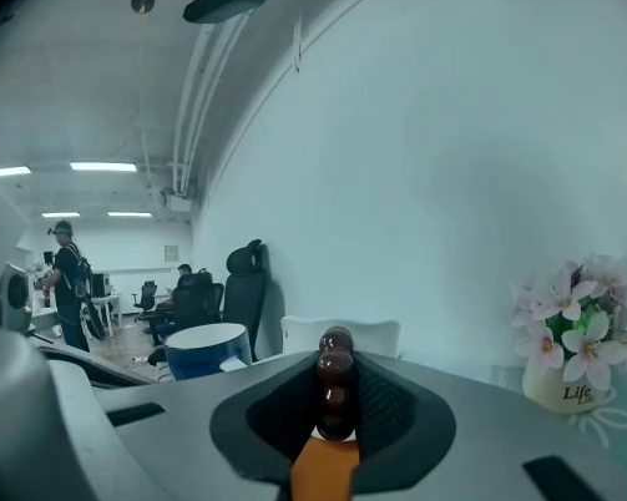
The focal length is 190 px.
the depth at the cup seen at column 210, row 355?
about 128 millimetres
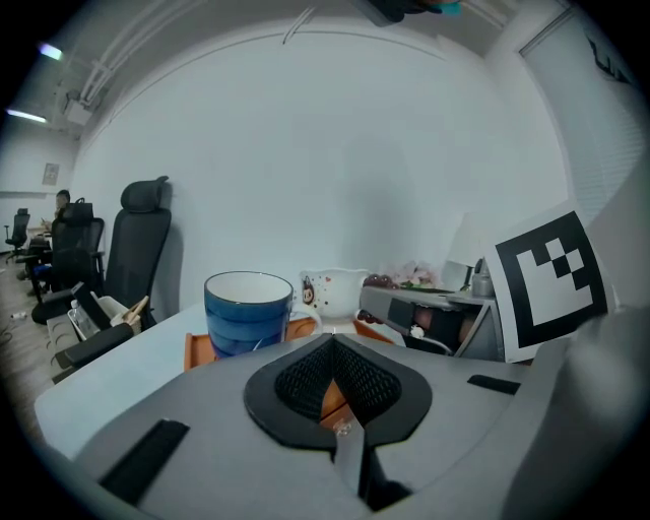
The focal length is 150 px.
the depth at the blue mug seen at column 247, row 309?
about 92 millimetres
